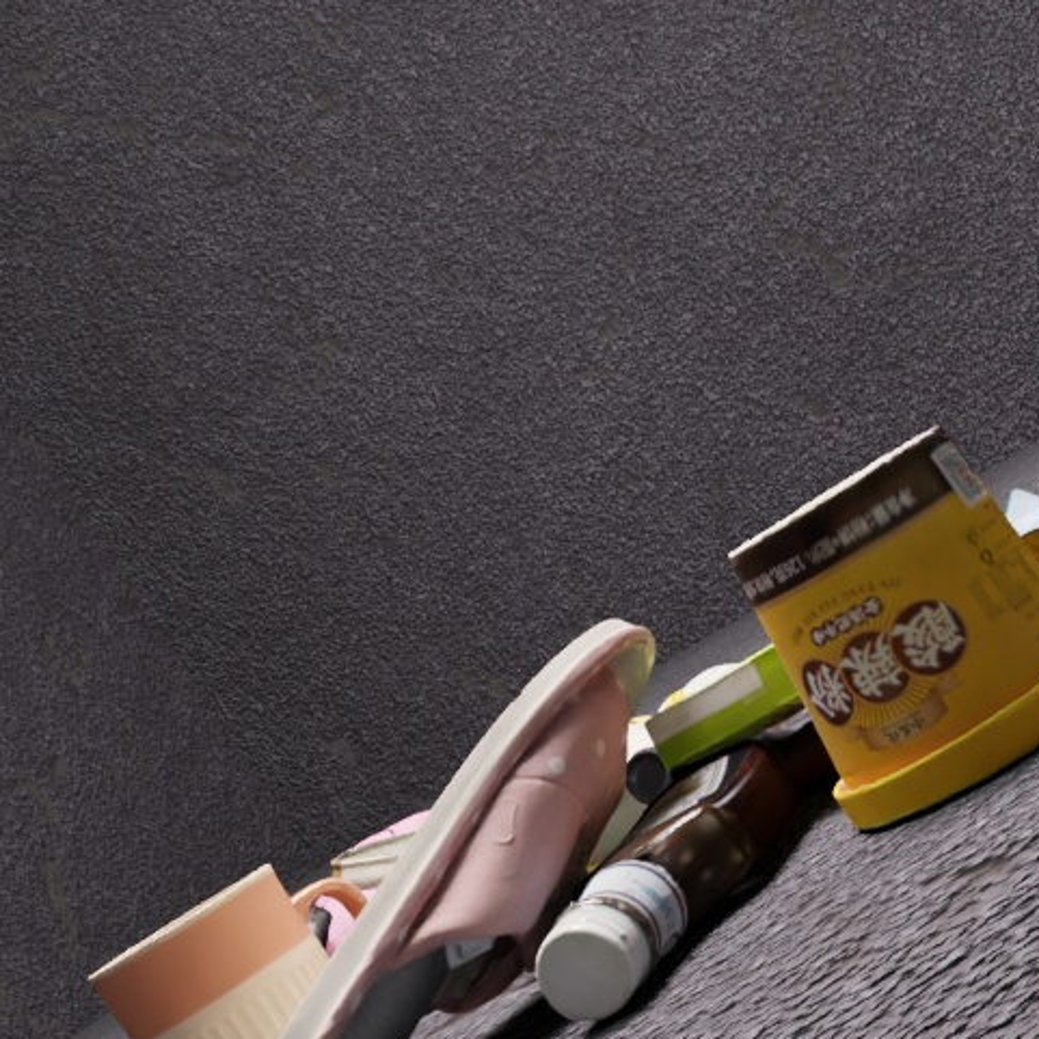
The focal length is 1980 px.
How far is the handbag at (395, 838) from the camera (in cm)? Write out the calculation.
Edge pixels: (336, 876), (653, 739)
Real size across the line of sight: about 17.3 cm
Apparent size = sqrt((653 - 336)^2 + (876 - 739)^2) = 345 px
Distance from the camera = focal length * real size / apparent size = 1980 * 17.3 / 345 = 99.3 cm
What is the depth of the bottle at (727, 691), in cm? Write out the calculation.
Edge pixels: (653, 717), (760, 671)
Real size across the line of sight: about 6.5 cm
Apparent size = sqrt((760 - 653)^2 + (717 - 671)^2) = 116 px
Distance from the camera = focal length * real size / apparent size = 1980 * 6.5 / 116 = 110.9 cm
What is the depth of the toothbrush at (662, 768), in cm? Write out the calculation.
Edge pixels: (626, 743), (738, 743)
Real size across the line of sight: about 5.5 cm
Apparent size = 738 - 626 = 112 px
Distance from the camera = focal length * real size / apparent size = 1980 * 5.5 / 112 = 97.2 cm
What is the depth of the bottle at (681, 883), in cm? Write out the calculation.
Edge pixels: (777, 762), (548, 1003)
Real size across the line of sight: about 12.8 cm
Apparent size = sqrt((777 - 548)^2 + (1003 - 762)^2) = 332 px
Distance from the camera = focal length * real size / apparent size = 1980 * 12.8 / 332 = 76.3 cm
